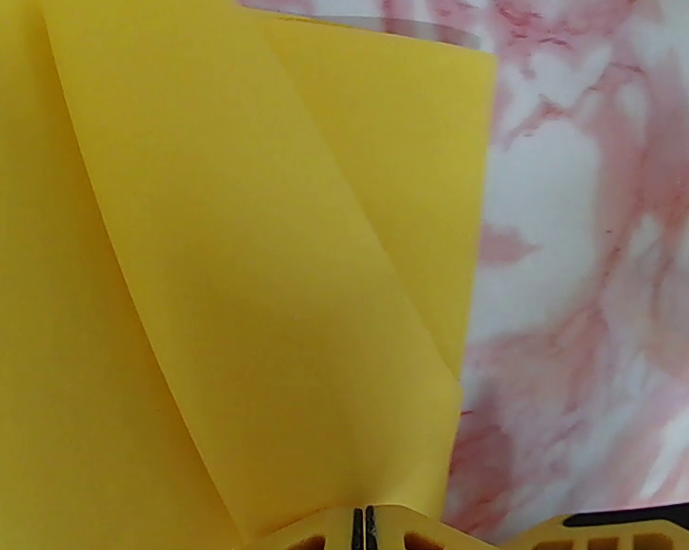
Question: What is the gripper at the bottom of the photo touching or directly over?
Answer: Yellow paper-like sheet

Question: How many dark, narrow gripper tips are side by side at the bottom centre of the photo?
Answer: Two

Question: In this picture, how far from the camera is the table seen at (623, 16)?
Answer: 13.2 centimeters

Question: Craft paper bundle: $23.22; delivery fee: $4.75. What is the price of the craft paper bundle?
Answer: The craft paper bundle costs $23.22.

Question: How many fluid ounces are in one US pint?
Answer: 16 fluid ounces

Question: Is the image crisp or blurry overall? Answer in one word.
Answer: Blurry

